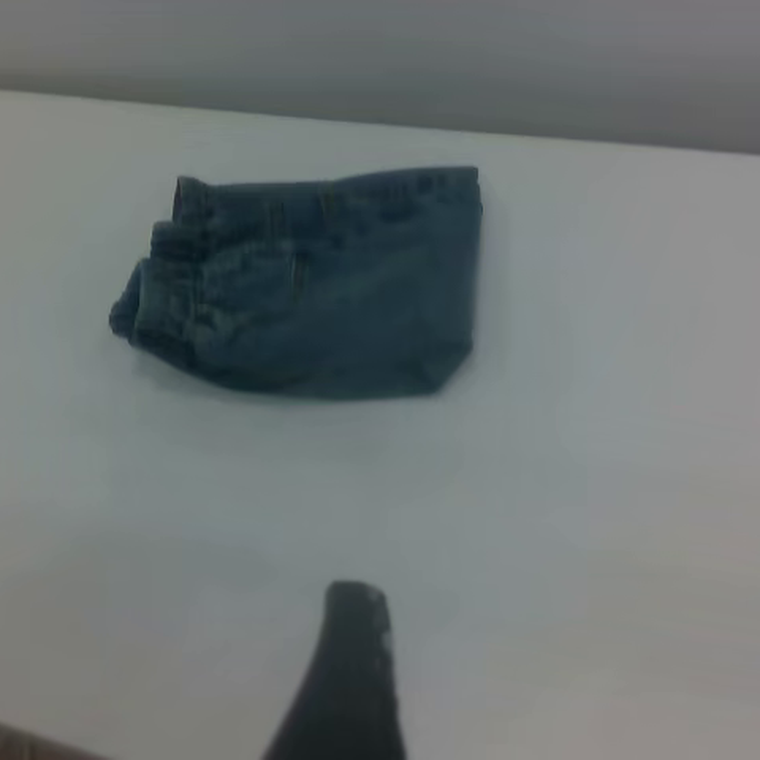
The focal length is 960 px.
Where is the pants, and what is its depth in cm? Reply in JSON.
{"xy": [307, 287], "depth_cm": 70.5}
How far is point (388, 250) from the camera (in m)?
0.710
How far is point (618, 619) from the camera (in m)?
0.548
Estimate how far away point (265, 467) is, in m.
0.653
